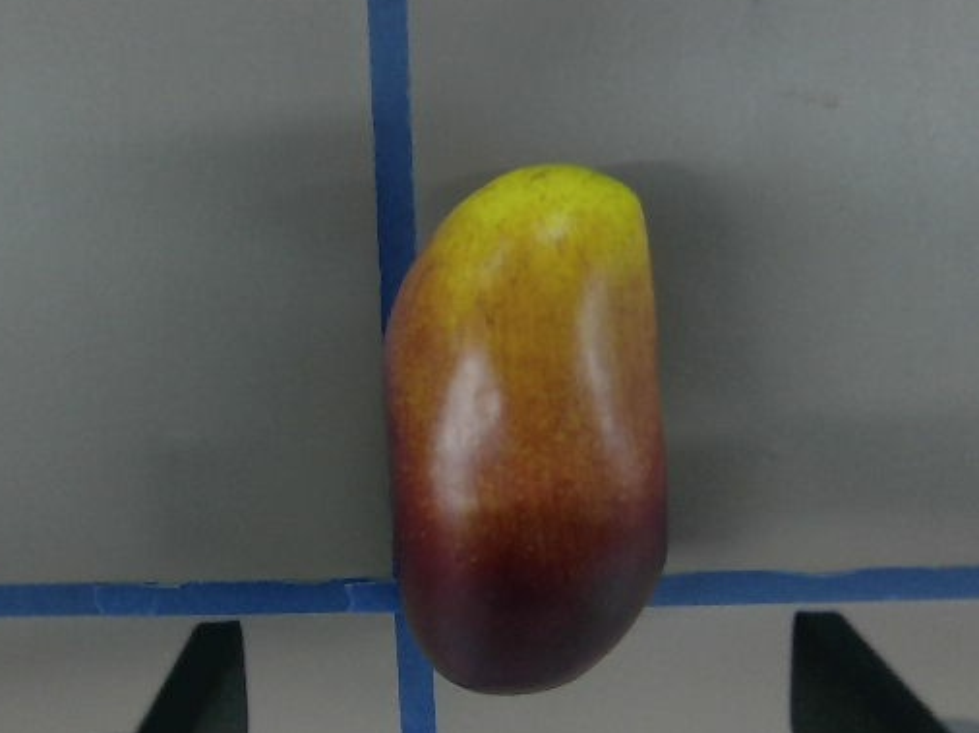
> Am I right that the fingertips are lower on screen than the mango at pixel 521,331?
yes
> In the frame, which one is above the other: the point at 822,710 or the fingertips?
the fingertips
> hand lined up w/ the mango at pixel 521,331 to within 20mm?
no
